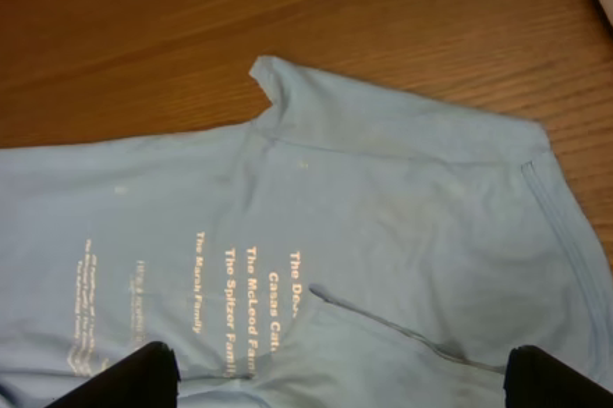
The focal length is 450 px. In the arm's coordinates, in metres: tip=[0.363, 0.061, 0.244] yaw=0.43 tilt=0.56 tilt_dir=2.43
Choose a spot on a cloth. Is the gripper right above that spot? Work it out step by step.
Cloth: pixel (91, 248)
Spot straight below the gripper: (427, 276)
Gap right in the image ≈ -0.314 m
Gap up in the image ≈ 0.016 m
Image right, in the arm's axes = (cos(yaw), sin(yaw)) = (cos(0.43), sin(0.43)) = (0.909, 0.417)
Image up, in the arm's axes = (-sin(yaw), cos(yaw)) = (-0.417, 0.909)
Move = gap right × image right + gap up × image up = -0.314 × (0.909, 0.417) + 0.016 × (-0.417, 0.909) = (-0.292, -0.116) m
Goal = tip + move = (0.363, 0.061) + (-0.292, -0.116) = (0.071, -0.055) m
Length of the move = √((-0.292)² + (-0.116)²) = 0.314 m
Lined up (within 0.02 m)? 0.314 ≥ 0.02, so no
